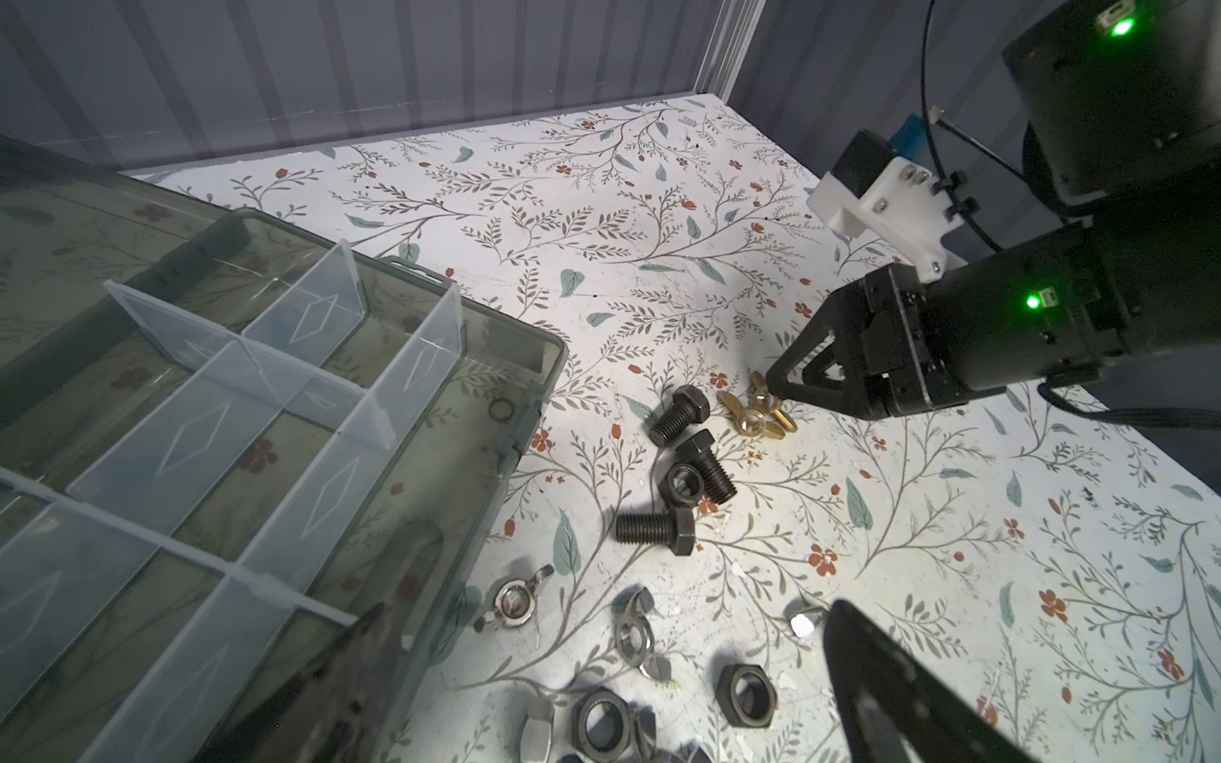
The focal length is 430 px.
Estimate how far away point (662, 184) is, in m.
0.435
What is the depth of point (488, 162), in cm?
38.9
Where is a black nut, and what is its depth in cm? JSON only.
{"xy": [748, 706], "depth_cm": 20.1}
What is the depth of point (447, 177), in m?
0.364
